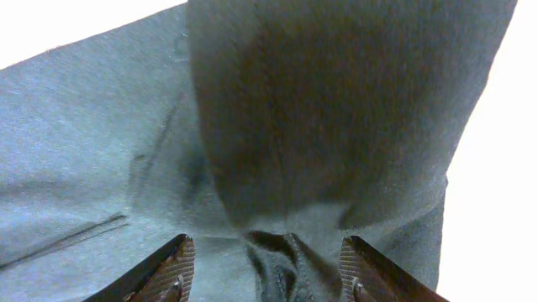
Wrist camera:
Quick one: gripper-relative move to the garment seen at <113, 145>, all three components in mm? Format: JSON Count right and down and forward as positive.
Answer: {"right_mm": -73, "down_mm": -19, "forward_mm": 46}
